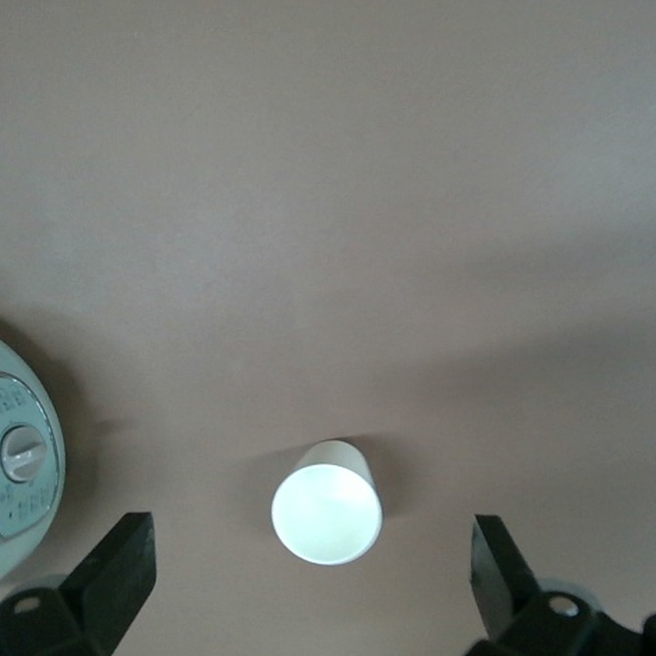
(1) is it lined up with the white cup within 1.5 inches or not
Write 1 for yes and 0 for no.
Solution: 0
(2) How far in the gripper's pointing direction does the white cup lie beyond the fingertips?
Solution: 8.5 inches
